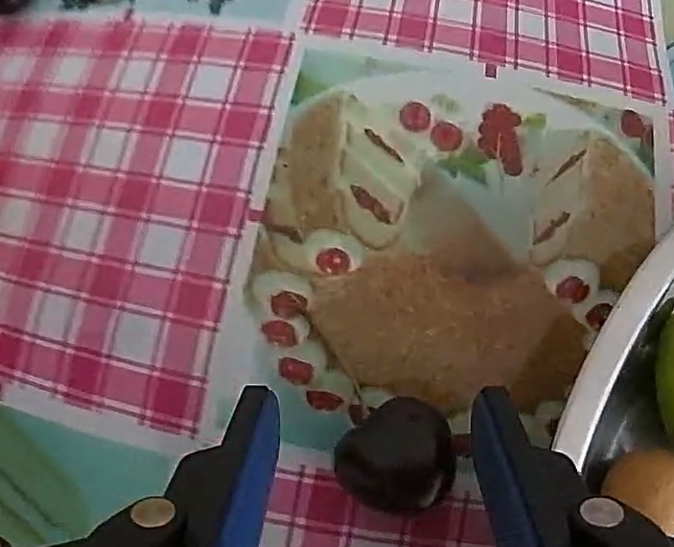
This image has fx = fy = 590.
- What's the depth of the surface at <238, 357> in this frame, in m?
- ~0.150 meters
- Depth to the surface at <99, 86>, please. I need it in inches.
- ~6.9 inches
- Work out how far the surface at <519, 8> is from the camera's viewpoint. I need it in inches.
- ~7.2 inches
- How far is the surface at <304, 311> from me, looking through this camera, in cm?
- ~15.4 centimeters
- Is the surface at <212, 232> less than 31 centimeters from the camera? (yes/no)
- yes
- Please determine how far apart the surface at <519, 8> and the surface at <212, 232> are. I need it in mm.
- ~128 millimeters
